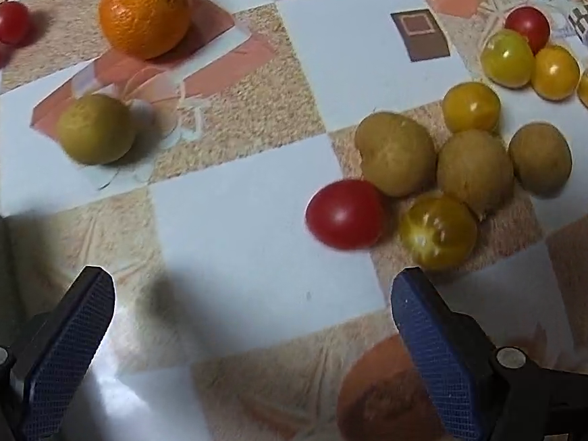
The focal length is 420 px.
(1) If a text caption were centered exactly between the small yellow tomato at (557, 74) and the red cherry tomato at (343, 215), on which side of the caption would the red cherry tomato at (343, 215) be: right or left?
Solution: left
(2) If the image is cropped to the columns between its right edge and the small yellow tomato at (557, 74)'s center, is the red cherry tomato at (343, 215)'s center inside the crop?
Solution: no
(3) Discarding the one that sits lower in the picture, which of the small yellow tomato at (557, 74) or the red cherry tomato at (343, 215) is kept?
Solution: the small yellow tomato
